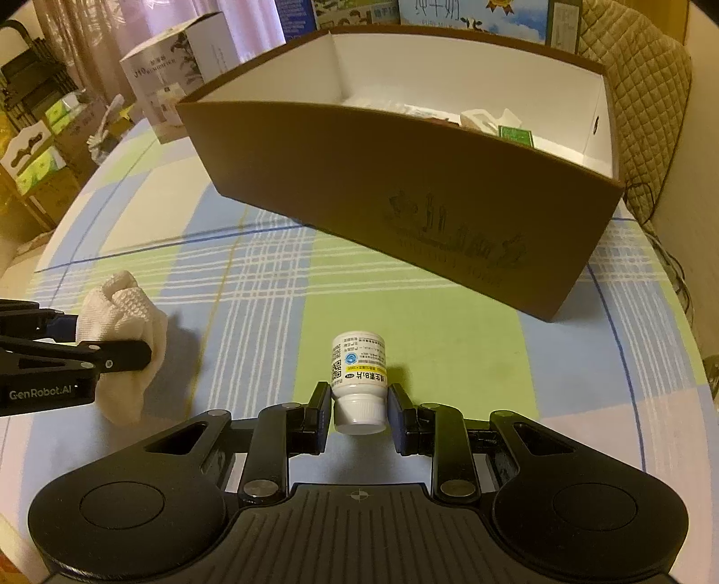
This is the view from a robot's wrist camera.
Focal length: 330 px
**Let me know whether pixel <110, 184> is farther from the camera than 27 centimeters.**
Yes

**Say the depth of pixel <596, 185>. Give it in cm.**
About 10.9 centimeters

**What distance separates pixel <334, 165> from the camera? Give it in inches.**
About 7.8 inches

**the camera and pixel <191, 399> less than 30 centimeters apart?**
Yes

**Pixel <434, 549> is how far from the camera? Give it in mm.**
About 42 millimeters

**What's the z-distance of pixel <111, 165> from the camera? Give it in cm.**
About 45.9 centimeters

